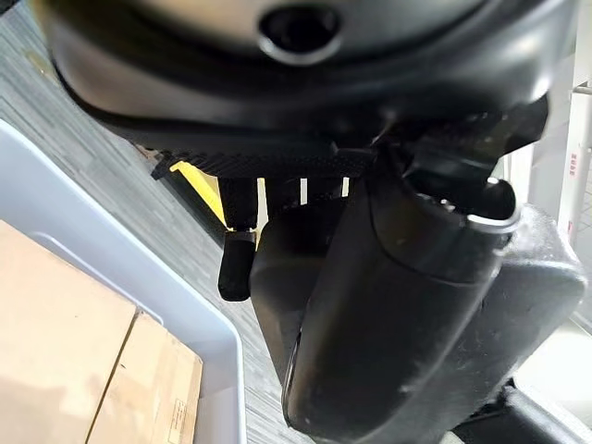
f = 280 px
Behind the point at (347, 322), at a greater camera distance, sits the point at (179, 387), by 412 millimetres.
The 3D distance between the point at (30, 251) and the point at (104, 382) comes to 196 millimetres.
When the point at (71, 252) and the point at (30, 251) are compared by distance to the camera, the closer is the point at (30, 251).
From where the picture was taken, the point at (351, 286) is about 66 millimetres away.
